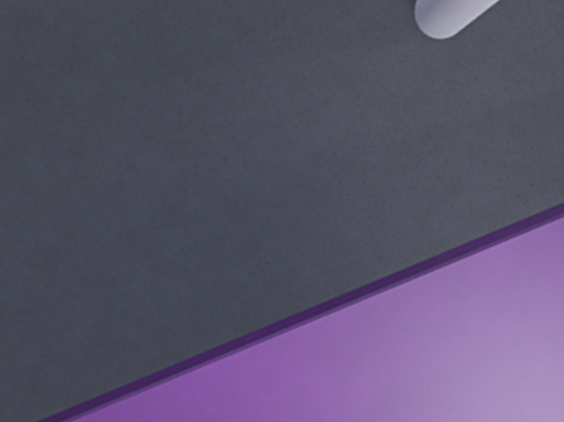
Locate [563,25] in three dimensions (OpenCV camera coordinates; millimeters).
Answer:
(483, -318, 1067)

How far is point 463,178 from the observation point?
109.7 cm

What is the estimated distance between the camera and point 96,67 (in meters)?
1.10

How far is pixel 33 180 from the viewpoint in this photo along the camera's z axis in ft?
3.69

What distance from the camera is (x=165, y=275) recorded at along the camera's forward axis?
113.1 centimetres

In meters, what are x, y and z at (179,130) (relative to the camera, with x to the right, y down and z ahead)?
(-0.177, -0.139, 1.106)

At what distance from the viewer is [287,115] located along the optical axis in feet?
3.60

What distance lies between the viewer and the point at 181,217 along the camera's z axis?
1121 mm

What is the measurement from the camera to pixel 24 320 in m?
1.15

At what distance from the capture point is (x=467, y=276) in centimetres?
37.4

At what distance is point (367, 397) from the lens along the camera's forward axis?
38.3cm
